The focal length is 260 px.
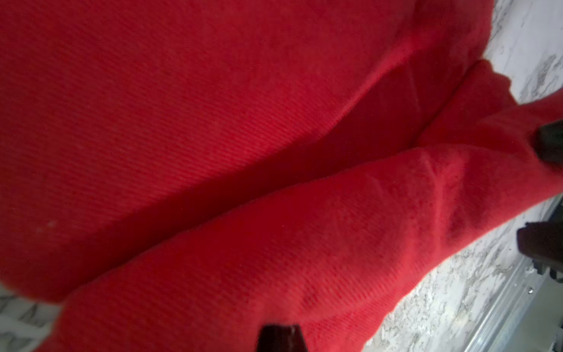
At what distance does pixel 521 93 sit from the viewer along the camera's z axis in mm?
227

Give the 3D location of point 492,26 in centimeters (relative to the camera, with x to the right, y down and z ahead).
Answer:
(14.1, -9.4, 17.8)

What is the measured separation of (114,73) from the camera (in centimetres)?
6.8

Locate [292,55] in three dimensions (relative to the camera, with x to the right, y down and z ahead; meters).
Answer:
(0.004, -0.038, 0.088)

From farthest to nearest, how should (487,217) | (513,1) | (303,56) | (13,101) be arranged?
(513,1), (487,217), (303,56), (13,101)

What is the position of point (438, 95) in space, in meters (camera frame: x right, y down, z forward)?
(0.083, -0.040, 0.139)

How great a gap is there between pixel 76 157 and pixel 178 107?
0.096 ft

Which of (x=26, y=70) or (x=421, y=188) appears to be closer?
(x=26, y=70)

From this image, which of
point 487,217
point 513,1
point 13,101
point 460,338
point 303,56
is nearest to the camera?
point 13,101

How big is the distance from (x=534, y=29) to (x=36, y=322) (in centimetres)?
34.5

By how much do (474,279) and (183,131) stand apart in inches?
12.60

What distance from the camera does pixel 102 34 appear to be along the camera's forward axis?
0.066 meters

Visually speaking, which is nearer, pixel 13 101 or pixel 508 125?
pixel 13 101

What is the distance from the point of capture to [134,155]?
0.073 m

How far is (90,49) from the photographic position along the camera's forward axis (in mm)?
66

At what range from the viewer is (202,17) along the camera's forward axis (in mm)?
75

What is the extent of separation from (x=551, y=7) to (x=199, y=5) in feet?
0.973

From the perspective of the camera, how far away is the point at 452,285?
0.240 meters

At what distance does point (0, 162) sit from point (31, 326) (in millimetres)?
50

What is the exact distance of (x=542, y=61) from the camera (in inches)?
9.22

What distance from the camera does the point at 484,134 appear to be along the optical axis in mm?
120

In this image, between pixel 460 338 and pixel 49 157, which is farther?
pixel 460 338
